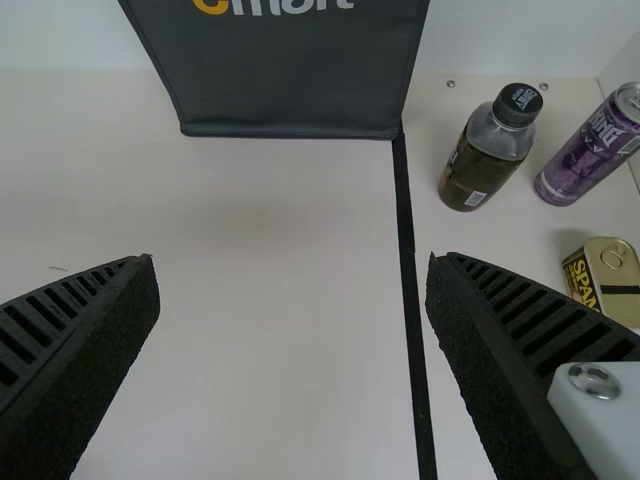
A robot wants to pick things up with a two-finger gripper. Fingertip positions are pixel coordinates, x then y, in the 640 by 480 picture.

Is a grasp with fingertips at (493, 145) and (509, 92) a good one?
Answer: Yes

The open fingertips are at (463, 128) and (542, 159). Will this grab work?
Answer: No

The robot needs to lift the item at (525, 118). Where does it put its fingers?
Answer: [[464, 108], [552, 139]]

